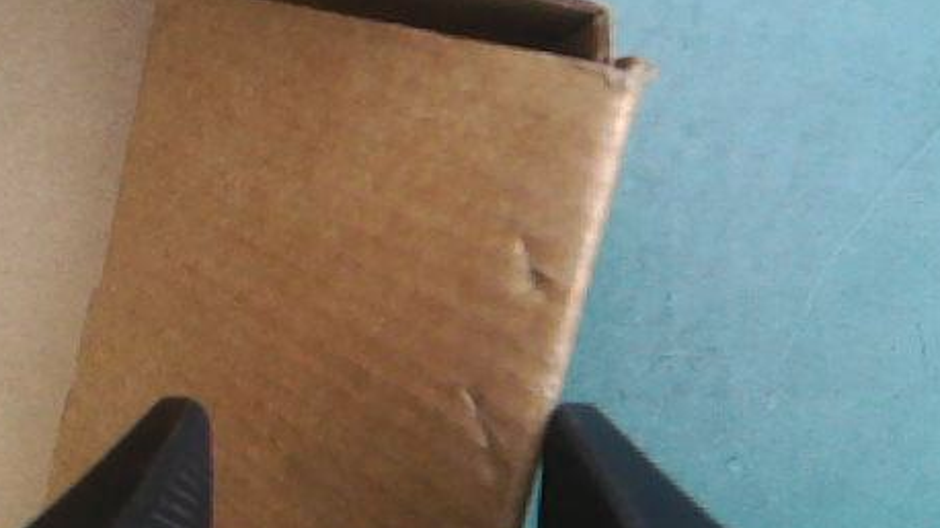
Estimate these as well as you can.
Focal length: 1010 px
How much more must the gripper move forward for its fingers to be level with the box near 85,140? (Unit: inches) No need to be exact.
4 inches
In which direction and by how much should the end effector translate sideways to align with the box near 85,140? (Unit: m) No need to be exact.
Left by 0.06 metres
